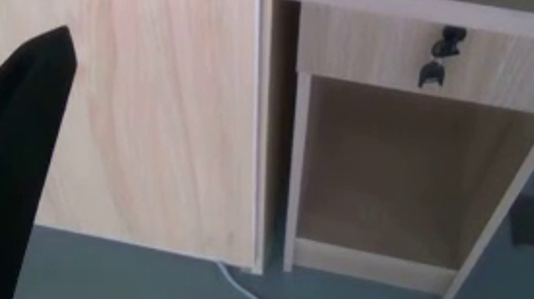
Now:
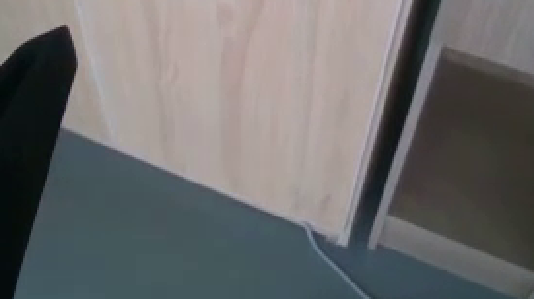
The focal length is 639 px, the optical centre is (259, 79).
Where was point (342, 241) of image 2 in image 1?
[257, 270]
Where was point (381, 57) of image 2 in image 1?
[251, 94]
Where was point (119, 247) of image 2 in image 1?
out of view
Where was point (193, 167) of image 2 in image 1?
[87, 224]
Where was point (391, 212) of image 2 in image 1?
[299, 235]
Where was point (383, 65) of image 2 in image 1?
[255, 101]
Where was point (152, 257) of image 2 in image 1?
out of view
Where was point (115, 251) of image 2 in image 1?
out of view
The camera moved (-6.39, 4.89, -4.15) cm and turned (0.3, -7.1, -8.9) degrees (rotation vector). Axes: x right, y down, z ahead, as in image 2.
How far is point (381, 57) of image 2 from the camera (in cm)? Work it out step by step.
In image 1: (251, 94)
Lens distortion: small
Without the rotation = (251, 94) rotated by (-0.3, 7.1, 8.9) degrees = (328, 102)
Shift in x = 328 − 381 = -53 px
Pixels from centre = 328 − 259 = 69 px
Depth = (focal length × move right − pixels from centre × move ahead) ÷ shift = (639 × (-6.39) − 69 × (-4.15)) ÷ (-53) = (-4083.21 − (-286.35)) ÷ (-53) = -3796.86 ÷ (-53) = 71.6 cm
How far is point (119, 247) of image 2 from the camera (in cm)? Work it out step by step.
In image 1: out of view, so can't triangulate
Estimated depth ≈ 106.9 cm
